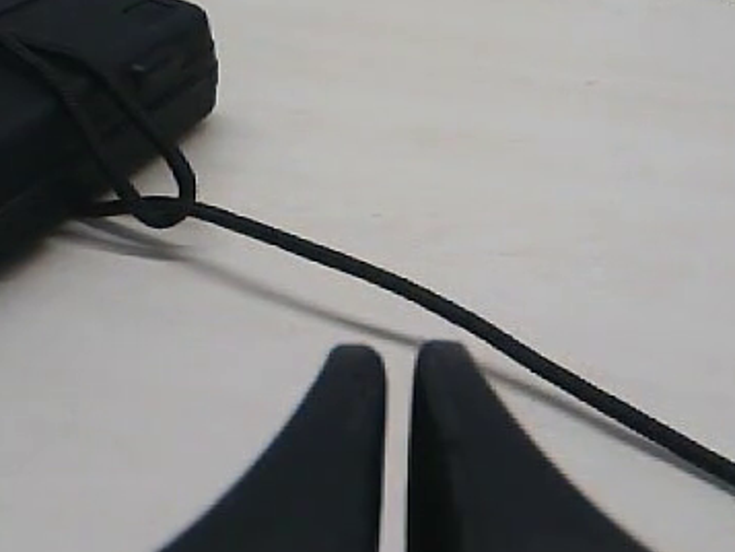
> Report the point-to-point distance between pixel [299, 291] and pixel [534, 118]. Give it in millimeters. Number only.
189
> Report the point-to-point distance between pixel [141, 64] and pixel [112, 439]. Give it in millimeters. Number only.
174
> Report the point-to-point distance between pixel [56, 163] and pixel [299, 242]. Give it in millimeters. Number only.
104
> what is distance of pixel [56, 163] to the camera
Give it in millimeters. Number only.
413
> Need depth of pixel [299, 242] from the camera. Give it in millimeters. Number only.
424
